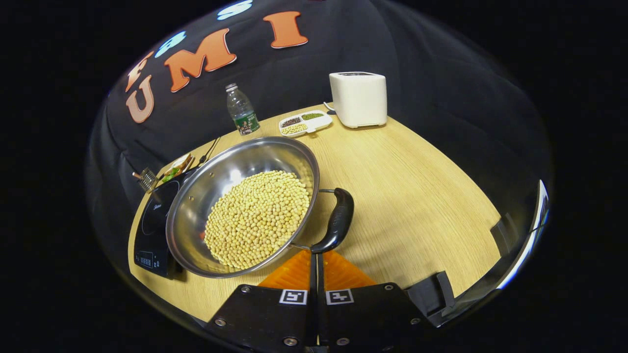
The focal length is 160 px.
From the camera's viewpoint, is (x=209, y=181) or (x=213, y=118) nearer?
(x=209, y=181)

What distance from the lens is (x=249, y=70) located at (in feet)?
1.540

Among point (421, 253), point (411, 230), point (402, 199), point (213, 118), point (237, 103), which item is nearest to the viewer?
point (421, 253)

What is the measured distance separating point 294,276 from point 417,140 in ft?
1.231

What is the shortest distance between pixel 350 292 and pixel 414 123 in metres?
0.904

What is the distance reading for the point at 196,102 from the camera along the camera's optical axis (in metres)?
0.482

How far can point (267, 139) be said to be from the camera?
0.270 meters

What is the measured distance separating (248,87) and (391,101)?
0.707 meters

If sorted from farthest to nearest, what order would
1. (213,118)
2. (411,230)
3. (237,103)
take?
(213,118) → (237,103) → (411,230)

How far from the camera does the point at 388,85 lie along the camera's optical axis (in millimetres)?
586

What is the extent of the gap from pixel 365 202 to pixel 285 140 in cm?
16.9

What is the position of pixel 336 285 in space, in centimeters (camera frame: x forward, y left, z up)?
(7.9, -1.4, -7.6)

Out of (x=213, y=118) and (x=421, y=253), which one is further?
(x=213, y=118)

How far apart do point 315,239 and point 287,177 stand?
0.128m

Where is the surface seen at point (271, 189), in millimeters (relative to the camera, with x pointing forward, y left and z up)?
(256, 72, -16)

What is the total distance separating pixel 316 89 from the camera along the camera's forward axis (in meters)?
0.621

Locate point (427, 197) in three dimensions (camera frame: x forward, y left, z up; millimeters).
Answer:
(194, -173, -28)

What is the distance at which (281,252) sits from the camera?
123 mm

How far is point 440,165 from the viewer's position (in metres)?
0.232

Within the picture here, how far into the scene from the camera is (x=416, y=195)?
0.202 metres

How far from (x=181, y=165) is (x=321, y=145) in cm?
49.2

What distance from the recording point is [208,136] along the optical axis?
0.624 meters

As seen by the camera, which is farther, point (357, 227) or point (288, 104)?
point (288, 104)
